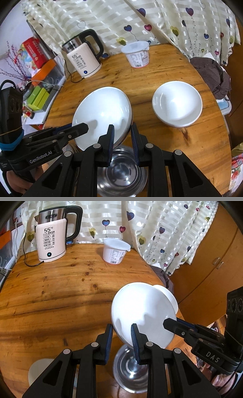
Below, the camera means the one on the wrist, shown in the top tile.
Q: As seen in the photo, which lies farther from the camera: the steel bowl near (121, 171) or the surface at (62, 81)?
A: The surface at (62, 81)
Q: What's the depth of the surface at (108, 33) in this frame? No need to be exact. Say it as you would aloud.
A: Forty-eight centimetres
Q: Which of these two is further from the camera: the white lidded tub near (137, 54), the surface at (190, 151)?
A: The white lidded tub near (137, 54)
Q: Which one is more distant from the lens: the white deep plate near (102, 112) or the pink-white kettle near (84, 59)?
A: The pink-white kettle
Q: which is nearer, the surface at (187, 78) or the surface at (172, 103)
A: The surface at (172, 103)
Q: The surface at (86, 138) — depth? No need to be exact. Say it as you would aloud.
A: Sixteen centimetres
Q: Tell me if the surface at (190, 150) is beyond 6 centimetres from the camera. True or false?
A: True
Q: What distance is there between the steel bowl near (121, 171) and the white deep plate near (102, 112)? No need to be exact. Say it as you would aloud.
A: Fourteen centimetres
